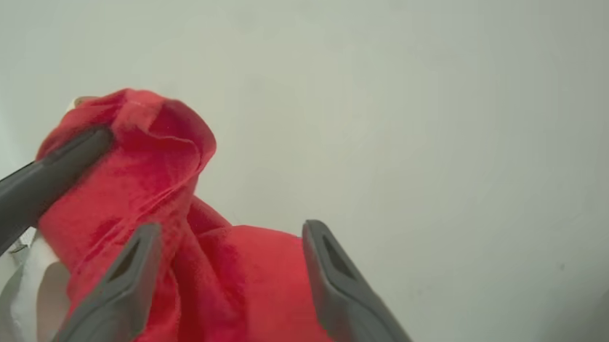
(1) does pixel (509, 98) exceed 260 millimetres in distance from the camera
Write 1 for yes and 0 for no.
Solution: 1
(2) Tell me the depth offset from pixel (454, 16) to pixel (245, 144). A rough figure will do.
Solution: 123 millimetres
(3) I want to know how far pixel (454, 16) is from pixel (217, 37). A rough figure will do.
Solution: 347 millimetres
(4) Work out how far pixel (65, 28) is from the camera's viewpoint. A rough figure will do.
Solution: 644 millimetres
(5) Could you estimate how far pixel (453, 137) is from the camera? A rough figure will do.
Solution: 567 millimetres
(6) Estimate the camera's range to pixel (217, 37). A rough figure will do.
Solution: 590 millimetres
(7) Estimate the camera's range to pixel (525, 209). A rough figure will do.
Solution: 578 millimetres
